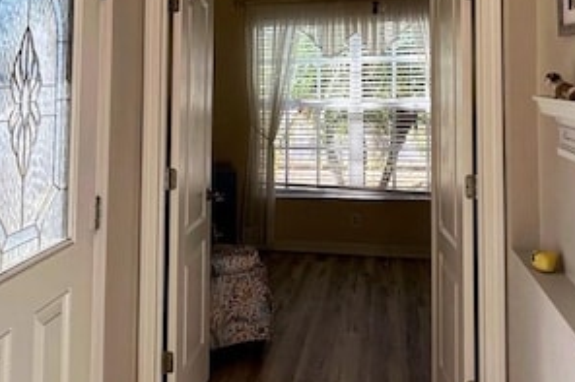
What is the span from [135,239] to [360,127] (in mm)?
3063

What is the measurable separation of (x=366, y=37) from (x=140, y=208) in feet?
10.4

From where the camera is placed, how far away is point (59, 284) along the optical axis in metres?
1.81

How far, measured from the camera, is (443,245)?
2.31 metres

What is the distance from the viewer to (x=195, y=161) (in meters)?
2.44

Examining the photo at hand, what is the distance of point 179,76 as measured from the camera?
221 centimetres

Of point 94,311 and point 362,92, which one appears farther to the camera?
point 362,92

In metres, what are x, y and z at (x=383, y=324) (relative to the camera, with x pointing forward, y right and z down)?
(3.58, 0.68, 0.89)

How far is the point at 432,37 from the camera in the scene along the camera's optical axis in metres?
2.35

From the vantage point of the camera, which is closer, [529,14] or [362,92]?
[529,14]

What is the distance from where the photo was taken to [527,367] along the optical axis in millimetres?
1622

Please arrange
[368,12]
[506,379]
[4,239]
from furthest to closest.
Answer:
1. [368,12]
2. [506,379]
3. [4,239]

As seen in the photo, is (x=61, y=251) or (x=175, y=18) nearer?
(x=61, y=251)

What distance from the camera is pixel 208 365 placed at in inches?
114

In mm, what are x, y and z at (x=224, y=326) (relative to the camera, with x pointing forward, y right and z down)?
(3133, -332, 757)

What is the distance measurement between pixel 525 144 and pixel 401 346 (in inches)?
74.0

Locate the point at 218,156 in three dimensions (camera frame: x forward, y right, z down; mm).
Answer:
(5436, -668, -384)

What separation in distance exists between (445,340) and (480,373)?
0.36m

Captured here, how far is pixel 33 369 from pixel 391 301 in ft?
8.96

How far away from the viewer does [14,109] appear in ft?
5.15

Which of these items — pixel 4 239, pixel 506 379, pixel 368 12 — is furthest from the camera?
pixel 368 12

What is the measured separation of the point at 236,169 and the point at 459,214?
3.56 meters

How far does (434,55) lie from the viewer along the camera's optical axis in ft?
7.62
